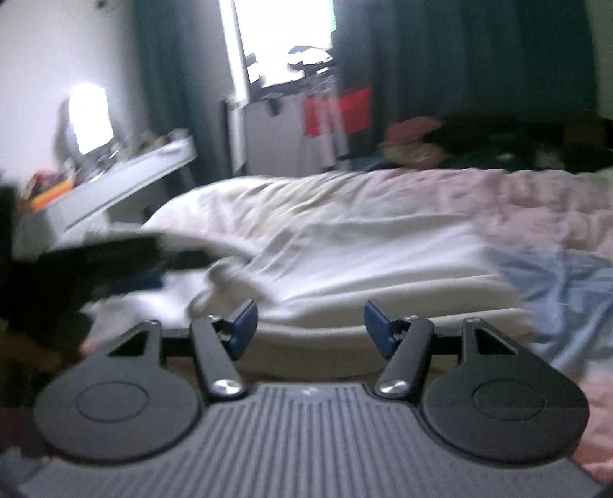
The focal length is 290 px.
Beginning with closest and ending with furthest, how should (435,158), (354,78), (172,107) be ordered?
(435,158), (354,78), (172,107)

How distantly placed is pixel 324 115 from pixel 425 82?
69.7cm

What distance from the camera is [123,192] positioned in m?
1.20

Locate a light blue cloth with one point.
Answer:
[556, 291]

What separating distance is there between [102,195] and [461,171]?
141.8 cm

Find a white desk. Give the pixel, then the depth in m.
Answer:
[115,192], 1.145 m

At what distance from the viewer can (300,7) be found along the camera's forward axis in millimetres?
1299

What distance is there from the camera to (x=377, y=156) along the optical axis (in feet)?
4.67

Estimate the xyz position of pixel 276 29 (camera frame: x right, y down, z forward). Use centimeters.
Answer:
(-22.7, -137.8, 142.5)

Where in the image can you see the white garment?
[345,261]

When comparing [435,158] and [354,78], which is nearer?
[435,158]

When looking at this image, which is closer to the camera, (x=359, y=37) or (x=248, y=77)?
(x=359, y=37)

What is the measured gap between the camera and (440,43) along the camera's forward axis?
112.3 centimetres

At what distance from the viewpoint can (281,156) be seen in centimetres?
180.1

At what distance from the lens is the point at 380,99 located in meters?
1.40

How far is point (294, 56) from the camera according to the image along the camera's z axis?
0.90m

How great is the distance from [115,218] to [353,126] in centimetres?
151.8

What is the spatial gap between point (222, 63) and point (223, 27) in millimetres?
269

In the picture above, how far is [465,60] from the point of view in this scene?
3.686 feet

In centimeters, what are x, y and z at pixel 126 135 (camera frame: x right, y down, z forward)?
(-130.8, -77.8, 158.4)
